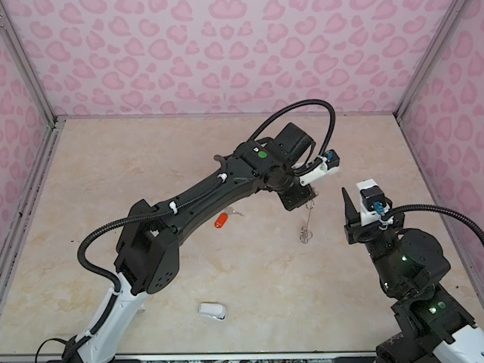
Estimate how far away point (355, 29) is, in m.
1.02
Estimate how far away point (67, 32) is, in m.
1.02
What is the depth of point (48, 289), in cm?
86.9
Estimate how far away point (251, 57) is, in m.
1.09
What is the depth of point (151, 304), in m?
0.85
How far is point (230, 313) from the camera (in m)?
0.83
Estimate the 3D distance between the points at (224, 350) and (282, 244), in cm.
28.9
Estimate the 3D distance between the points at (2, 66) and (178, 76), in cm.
49.1
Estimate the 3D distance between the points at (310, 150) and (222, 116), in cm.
55.0
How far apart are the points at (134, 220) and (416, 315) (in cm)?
45.2
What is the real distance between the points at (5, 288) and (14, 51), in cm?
62.9
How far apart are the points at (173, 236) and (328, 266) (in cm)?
55.1
